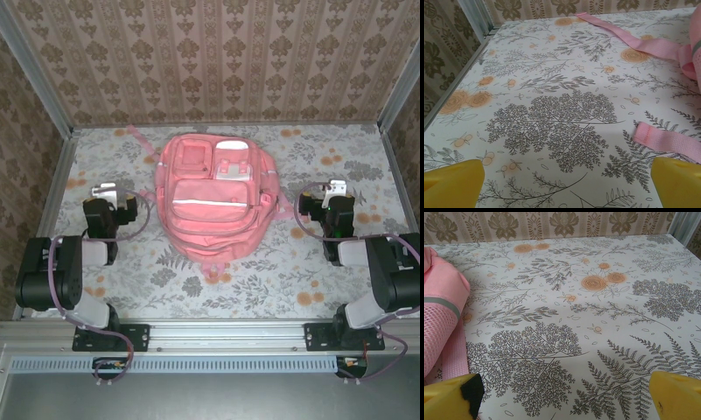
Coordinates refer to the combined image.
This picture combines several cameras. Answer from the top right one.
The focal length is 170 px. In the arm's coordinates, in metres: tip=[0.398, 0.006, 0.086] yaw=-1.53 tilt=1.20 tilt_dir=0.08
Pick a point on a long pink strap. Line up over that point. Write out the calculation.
Long pink strap: pixel (627, 39)
Going straight down, the gripper lands at: (575, 198)
Offset right in the image: about 0.103 m
Offset up in the image: about 0.241 m
Image right, in the arm's axes = (cos(yaw), sin(yaw)) = (cos(-1.53), sin(-1.53)) = (0.041, -0.999)
Image up, in the arm's axes = (-sin(yaw), cos(yaw)) = (0.999, 0.041)
Move = offset right * image right + offset up * image up = 0.103 * (0.041, -0.999) + 0.241 * (0.999, 0.041) = (0.245, -0.093) m
New position = tip + move = (0.398, 0.006) + (0.245, -0.093) = (0.643, -0.087) m
Length of the move = sqrt(0.245^2 + (-0.093)^2) = 0.262 m
Lined up to begin with (within 0.02 m)? 0.262 >= 0.02, so no
